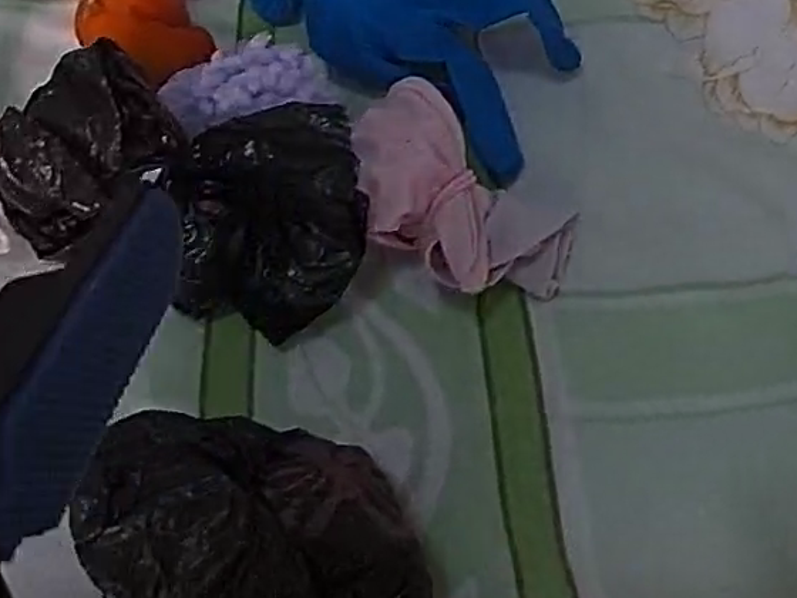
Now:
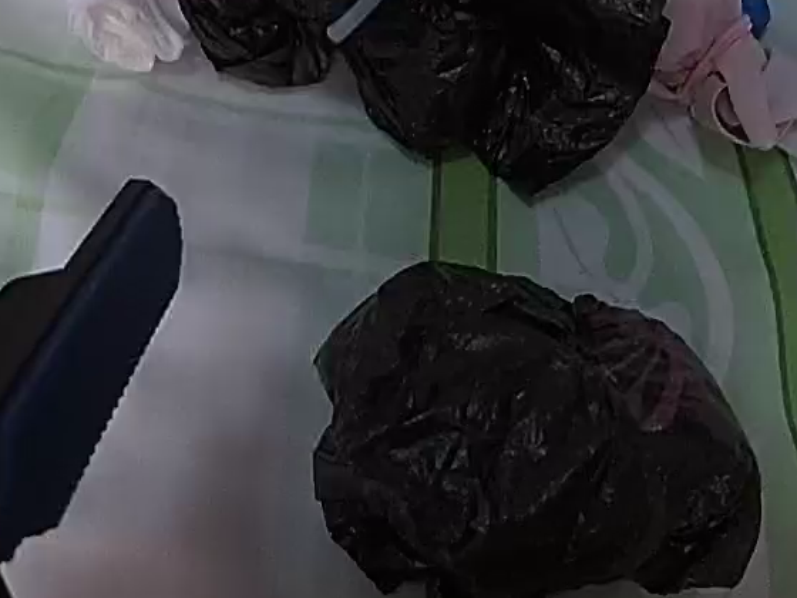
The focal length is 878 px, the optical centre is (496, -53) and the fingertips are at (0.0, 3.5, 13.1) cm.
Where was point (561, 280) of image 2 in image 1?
[299, 411]
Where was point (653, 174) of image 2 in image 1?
[393, 316]
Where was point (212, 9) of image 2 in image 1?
[23, 213]
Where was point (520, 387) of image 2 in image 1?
[189, 504]
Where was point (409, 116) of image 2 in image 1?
[176, 287]
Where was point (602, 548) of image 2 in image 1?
out of view
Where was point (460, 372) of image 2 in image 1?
[152, 492]
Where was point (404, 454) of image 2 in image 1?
[111, 551]
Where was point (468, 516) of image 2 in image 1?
out of view
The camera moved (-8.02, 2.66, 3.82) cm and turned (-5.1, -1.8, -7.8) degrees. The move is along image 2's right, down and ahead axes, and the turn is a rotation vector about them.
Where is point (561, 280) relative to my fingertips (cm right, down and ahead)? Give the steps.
Match in image 1: (299, 411)
Lens distortion: too large to triangulate
Depth ≈ 19.9 cm
Right of the camera ≈ 1.6 cm
Down from the camera ≈ 8.0 cm
From the fingertips = (right, down, depth) - fingertips = (1.6, 8.0, 19.9) - (0.0, 3.5, 13.1) = (1.6, 4.5, 6.8) cm
Between the fingers? no
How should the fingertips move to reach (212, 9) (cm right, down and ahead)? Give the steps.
Match in image 1: (23, 213)
Lens distortion: too large to triangulate
Depth ≈ 21.4 cm
Right of the camera ≈ -7.2 cm
Down from the camera ≈ 1.6 cm
From the fingertips = (right, down, depth) - fingertips = (-7.2, 1.6, 21.4) - (0.0, 3.5, 13.1) = (-7.2, -1.9, 8.3) cm
Between the fingers? no
